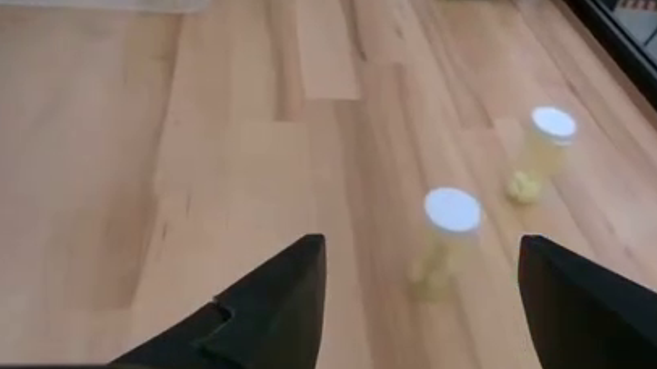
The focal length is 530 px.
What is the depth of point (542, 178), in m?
0.33
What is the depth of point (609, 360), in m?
0.07
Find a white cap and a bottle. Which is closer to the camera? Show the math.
White cap: at (453, 207), depth ≈ 24.2 cm
Bottle: at (551, 131), depth ≈ 29.7 cm
Depths: 24.2 < 29.7
Closer to the camera: white cap
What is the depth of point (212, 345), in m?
0.06
